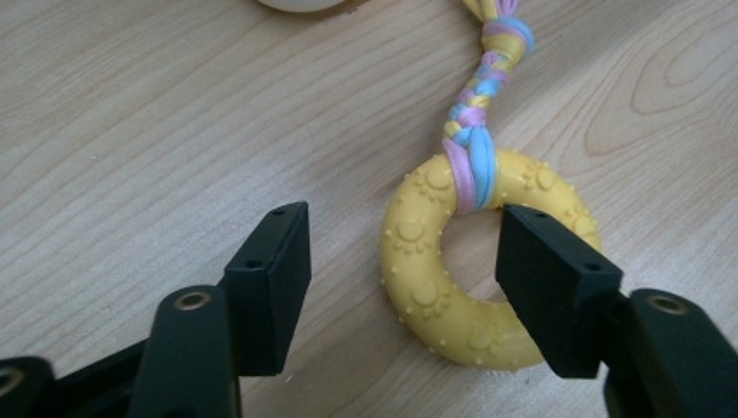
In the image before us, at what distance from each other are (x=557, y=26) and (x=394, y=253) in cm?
13.2

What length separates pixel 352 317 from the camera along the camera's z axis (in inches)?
4.99

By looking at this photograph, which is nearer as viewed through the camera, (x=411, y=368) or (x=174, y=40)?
(x=411, y=368)

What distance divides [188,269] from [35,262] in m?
0.052

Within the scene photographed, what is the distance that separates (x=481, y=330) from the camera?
0.105 metres

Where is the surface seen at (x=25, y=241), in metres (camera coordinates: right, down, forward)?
(-0.119, 0.011, 0.130)

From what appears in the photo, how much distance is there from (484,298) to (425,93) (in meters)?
0.083

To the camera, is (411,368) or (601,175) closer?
(411,368)

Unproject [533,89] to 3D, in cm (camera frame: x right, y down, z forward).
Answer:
(6.8, -5.0, 15.7)

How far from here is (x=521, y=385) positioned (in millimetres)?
123

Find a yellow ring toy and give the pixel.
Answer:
[465,269]

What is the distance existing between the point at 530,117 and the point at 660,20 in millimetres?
87

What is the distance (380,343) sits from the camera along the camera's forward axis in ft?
0.410

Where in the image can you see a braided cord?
(483, 105)

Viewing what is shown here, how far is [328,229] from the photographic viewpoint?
0.136 metres

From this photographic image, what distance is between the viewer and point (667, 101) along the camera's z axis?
6.21 inches

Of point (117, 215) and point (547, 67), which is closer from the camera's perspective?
point (117, 215)

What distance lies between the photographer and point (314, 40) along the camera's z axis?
160 mm

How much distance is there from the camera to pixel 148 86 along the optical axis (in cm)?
15.0
